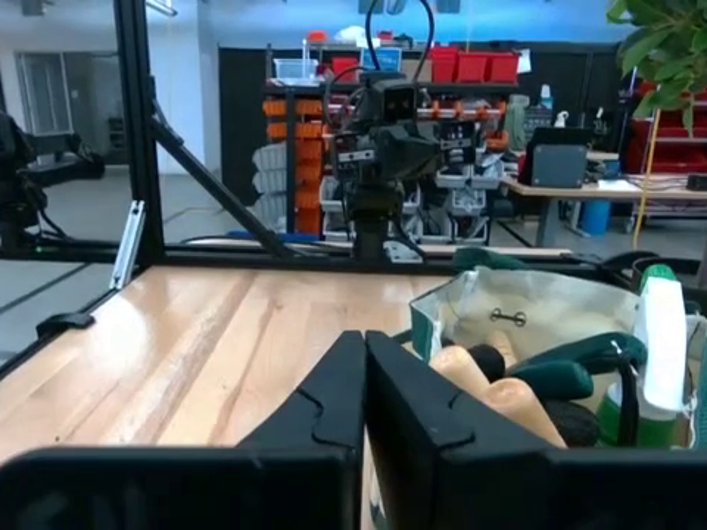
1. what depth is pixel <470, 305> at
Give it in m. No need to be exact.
0.3 m.
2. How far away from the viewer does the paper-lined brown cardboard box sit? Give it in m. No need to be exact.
No paper-lined brown cardboard box in view, so I can't say.
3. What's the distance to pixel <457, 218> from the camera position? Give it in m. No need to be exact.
2.4 m.
